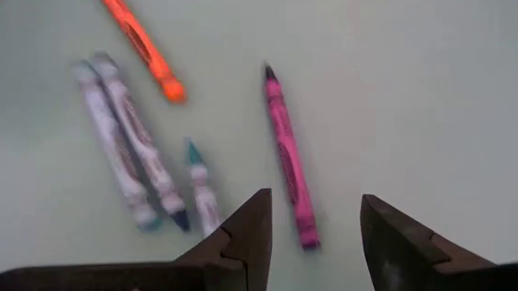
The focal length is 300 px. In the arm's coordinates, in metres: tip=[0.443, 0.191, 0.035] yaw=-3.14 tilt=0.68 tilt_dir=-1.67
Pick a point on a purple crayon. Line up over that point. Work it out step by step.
Purple crayon: at (289, 160)
Spot straight below the gripper: (307, 217)
Offset right in the image ≈ -0.008 m
Offset up in the image ≈ 0.026 m
Image right, in the arm's axes = (cos(yaw), sin(yaw)) = (cos(-3.14), sin(-3.14)) = (-1.000, -0.002)
Image up, in the arm's axes = (-sin(yaw), cos(yaw)) = (0.002, -1.000)
Move = offset right × image right + offset up × image up = -0.008 × (-1.000, -0.002) + 0.026 × (0.002, -1.000) = (0.008, -0.026) m
Target = tip + move = (0.443, 0.191) + (0.008, -0.026) = (0.451, 0.165) m
Distance to move = √(0.008² + (-0.026)²) = 0.027 m
Lined up before the move (within 0.02 m)? 0.027 ≥ 0.02, so no
